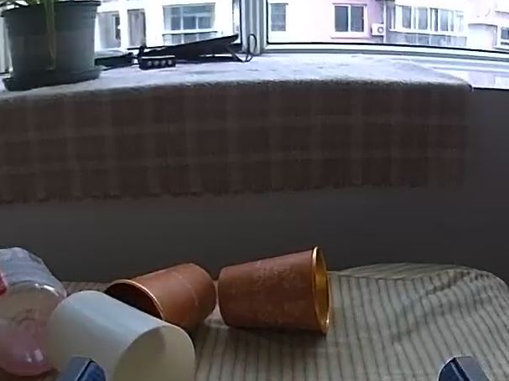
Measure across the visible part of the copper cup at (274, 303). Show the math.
True size ≈ 5.8 cm
Edges: (270, 258), (277, 329)
Size in pixels = √((277 - 270)² + (329 - 258)²) = 71 px
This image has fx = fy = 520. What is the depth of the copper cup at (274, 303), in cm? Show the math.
Depth = focal length × true size / size in pixels = 520 × 5.8 / 71 = 42.5 cm
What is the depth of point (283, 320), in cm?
40.9
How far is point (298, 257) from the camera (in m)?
0.415
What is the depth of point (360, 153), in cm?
60.3
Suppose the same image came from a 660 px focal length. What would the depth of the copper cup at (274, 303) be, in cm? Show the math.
Depth = focal length × true size / size in pixels = 660 × 5.8 / 71 = 53.9 cm
